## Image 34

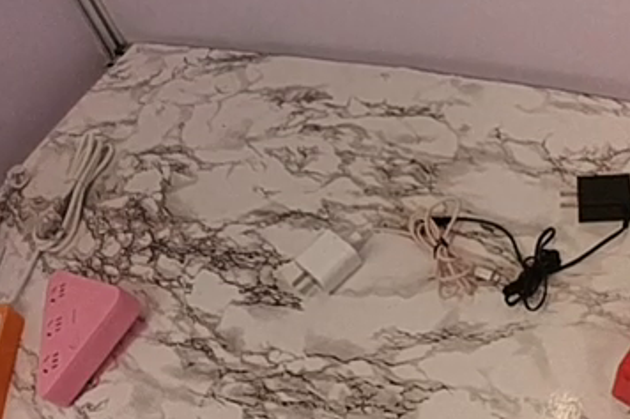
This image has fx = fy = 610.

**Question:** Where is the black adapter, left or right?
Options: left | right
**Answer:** right

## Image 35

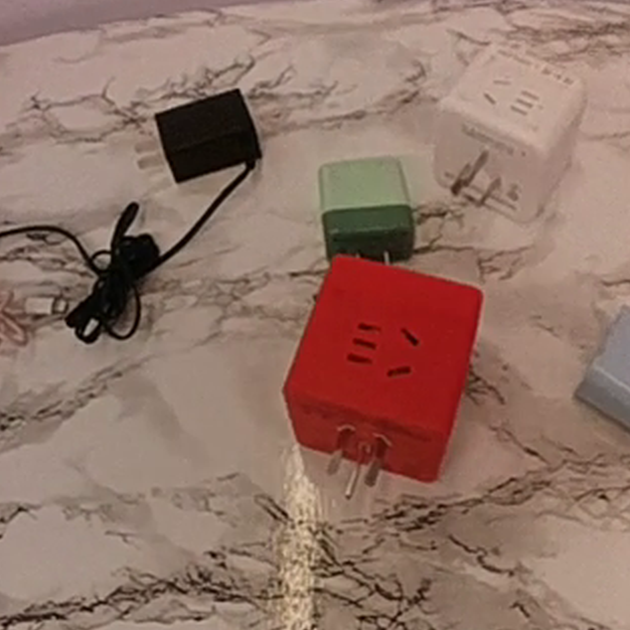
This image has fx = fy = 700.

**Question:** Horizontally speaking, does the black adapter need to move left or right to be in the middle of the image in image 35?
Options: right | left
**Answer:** right

